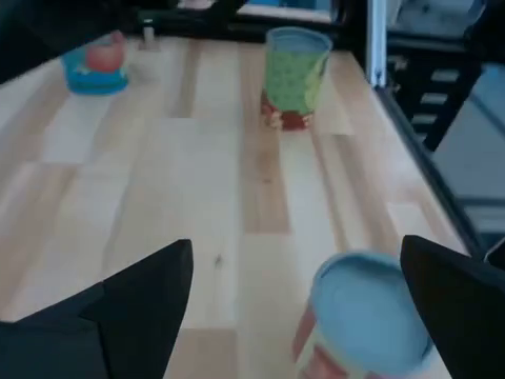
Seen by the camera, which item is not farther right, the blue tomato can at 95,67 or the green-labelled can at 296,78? the blue tomato can
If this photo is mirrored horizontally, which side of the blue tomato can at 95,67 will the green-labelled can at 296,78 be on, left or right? left
